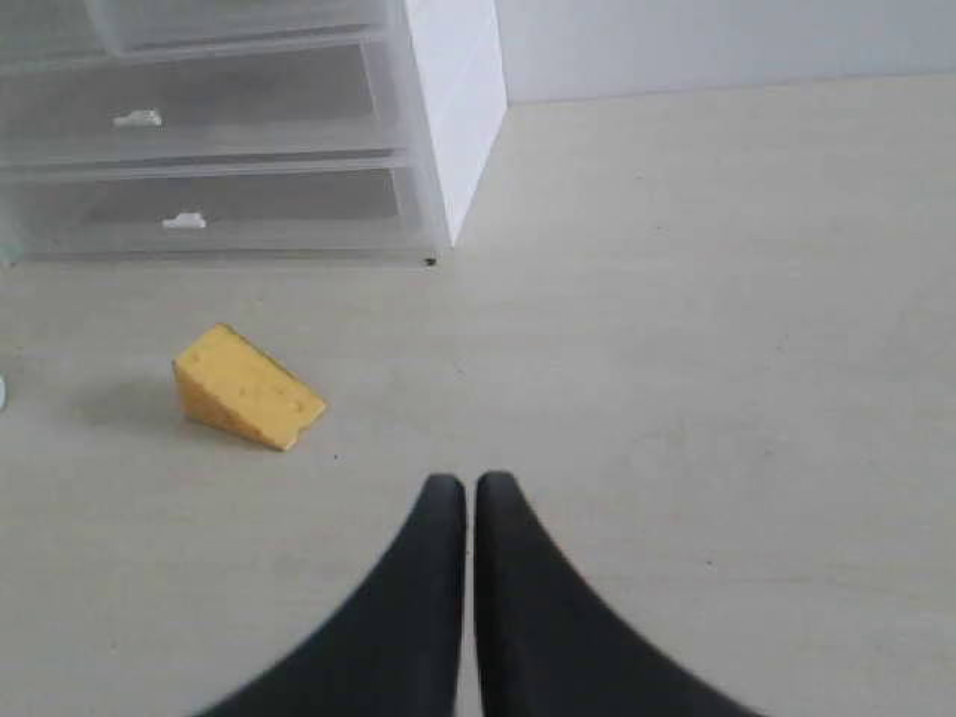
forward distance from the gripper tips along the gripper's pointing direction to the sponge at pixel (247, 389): 9 inches
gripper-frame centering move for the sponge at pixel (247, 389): left: 4 inches, then down: 3 inches
